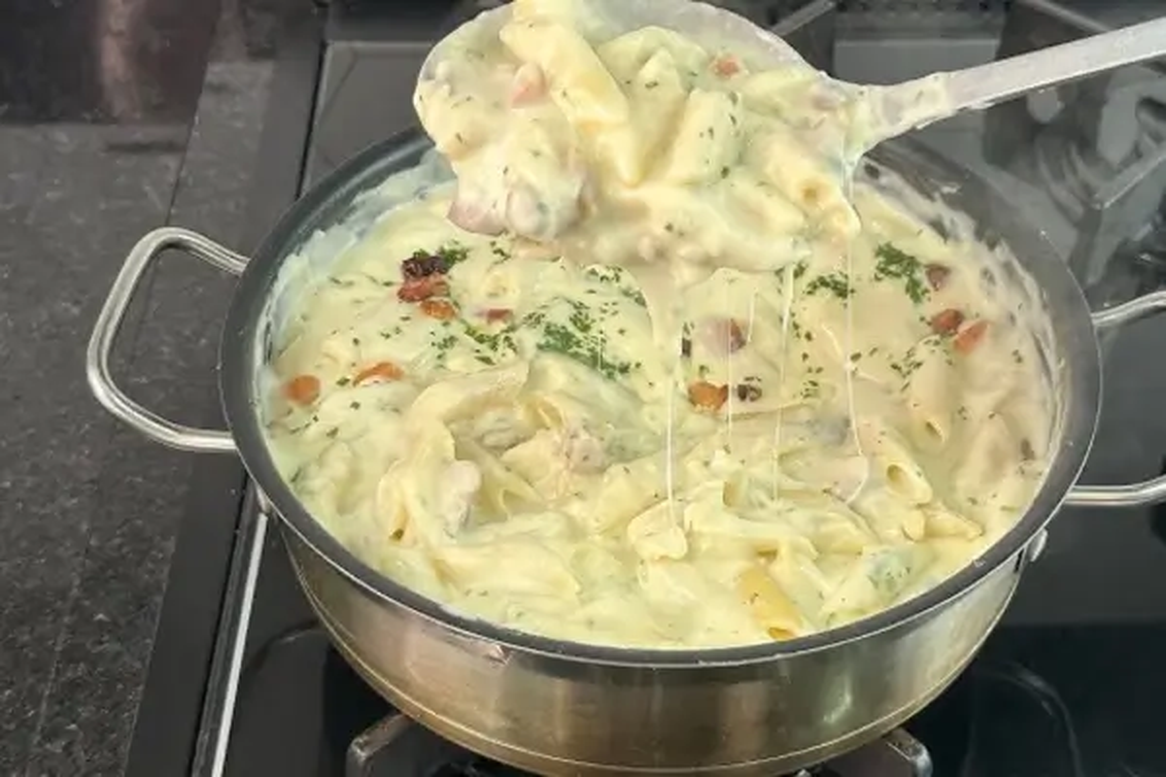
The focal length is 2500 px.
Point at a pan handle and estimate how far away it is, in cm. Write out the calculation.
Location: (115, 323)
Edge pixels: (146, 436), (158, 230)
Size in pixels = sqrt((158 - 146)^2 + (436 - 230)^2) = 206 px
Real size: about 7.2 cm
Depth = focal length * real size / size in pixels = 2500 * 7.2 / 206 = 87.4 cm
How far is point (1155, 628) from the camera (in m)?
0.92
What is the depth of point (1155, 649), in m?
0.91
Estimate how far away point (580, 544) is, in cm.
88.9
